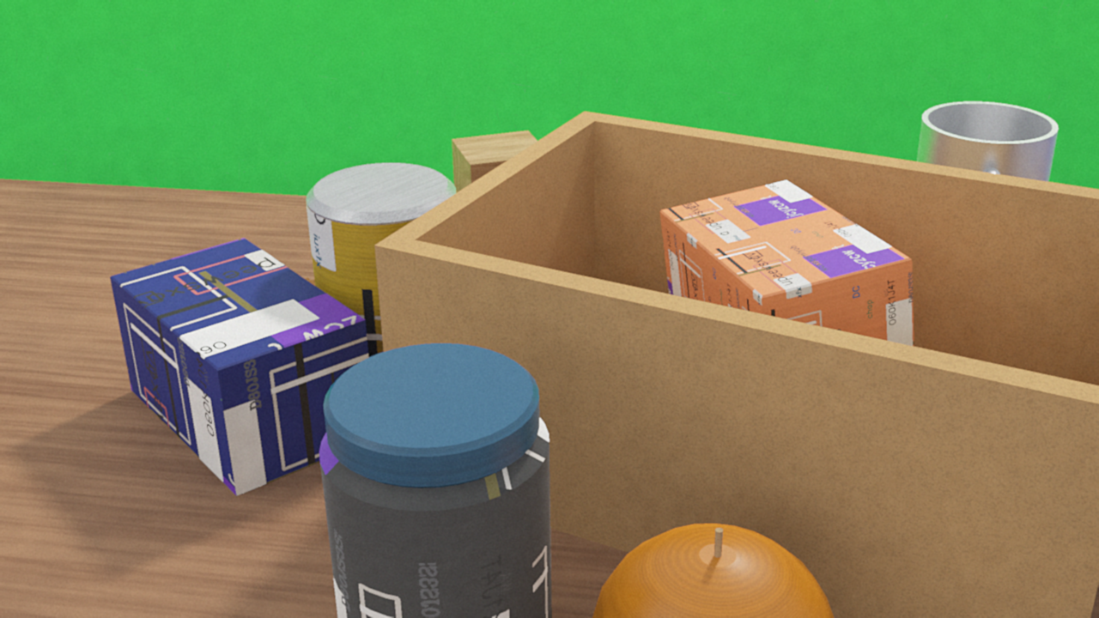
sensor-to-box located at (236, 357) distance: 55.6 cm
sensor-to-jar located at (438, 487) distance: 39.1 cm
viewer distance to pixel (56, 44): 114.8 cm
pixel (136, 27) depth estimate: 112.7 cm
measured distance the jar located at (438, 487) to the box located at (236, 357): 19.8 cm
